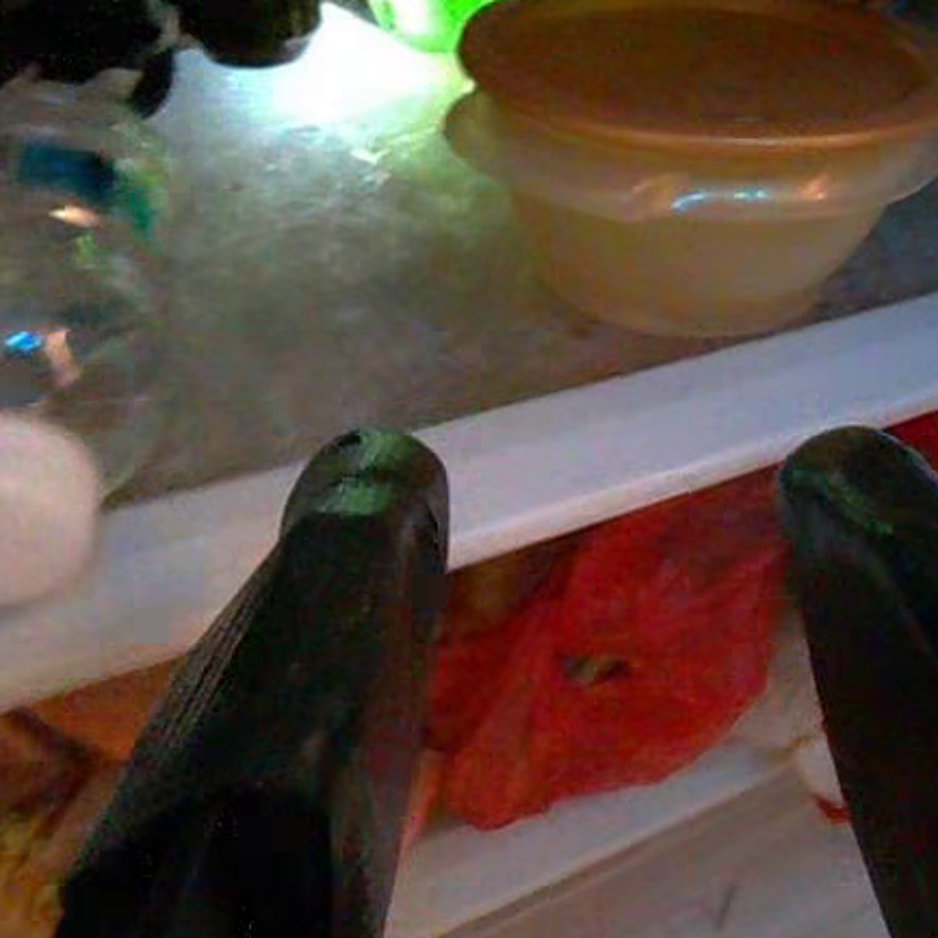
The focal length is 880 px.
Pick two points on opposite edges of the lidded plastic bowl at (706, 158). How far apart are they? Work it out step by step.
Actual size ~ 12.4 cm
Opposite edges: (448, 120), (915, 190)
Apparent size = sqrt((915 - 448)**2 + (190 - 120)**2) = 472 px
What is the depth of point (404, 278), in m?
0.244
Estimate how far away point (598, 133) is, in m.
0.199
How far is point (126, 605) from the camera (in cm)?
15.4
